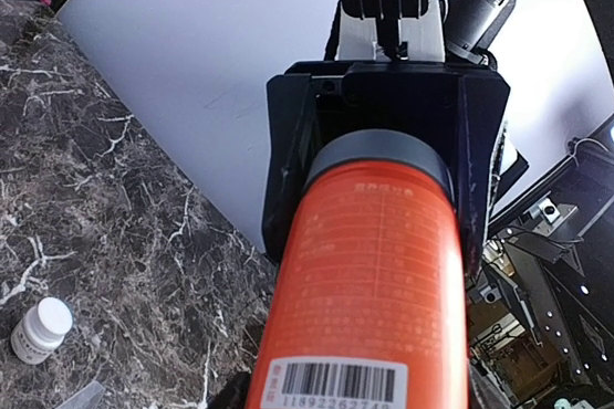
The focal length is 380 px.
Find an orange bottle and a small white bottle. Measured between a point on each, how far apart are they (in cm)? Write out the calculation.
Orange bottle: pixel (362, 364), depth ≈ 6.3 cm
Small white bottle: pixel (38, 334), depth ≈ 18.5 cm
Gap in the image plane ≈ 22.2 cm
Depth gap = 18.5 - 6.3 = 12.2 cm
Total distance = sqrt(gap in the image plane^2 + depth gap^2) = sqrt(22.2^2 + 12.2^2) = 25.3 cm
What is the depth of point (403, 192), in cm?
9.9
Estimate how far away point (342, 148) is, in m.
0.118
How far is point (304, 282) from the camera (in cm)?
8.2
